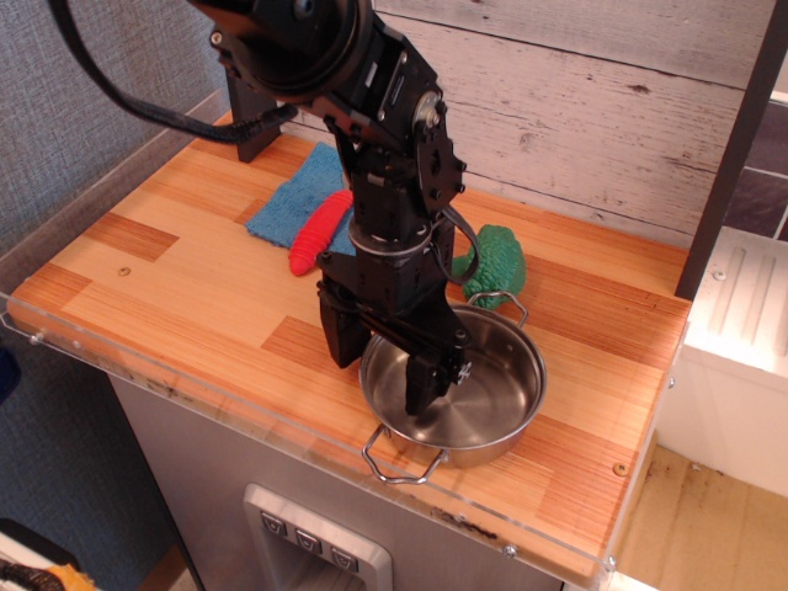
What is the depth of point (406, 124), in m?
0.296
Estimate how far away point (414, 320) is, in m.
0.375
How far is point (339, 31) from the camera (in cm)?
22.9
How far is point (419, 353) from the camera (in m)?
0.378
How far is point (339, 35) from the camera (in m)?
0.229
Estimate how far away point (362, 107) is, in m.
0.281
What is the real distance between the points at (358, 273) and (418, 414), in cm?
8.5
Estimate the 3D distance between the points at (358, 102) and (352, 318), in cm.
17.2
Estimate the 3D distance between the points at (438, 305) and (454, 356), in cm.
2.8
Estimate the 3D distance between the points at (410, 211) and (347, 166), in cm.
3.6
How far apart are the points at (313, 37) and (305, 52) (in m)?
0.005
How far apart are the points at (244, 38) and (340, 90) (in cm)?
4.0
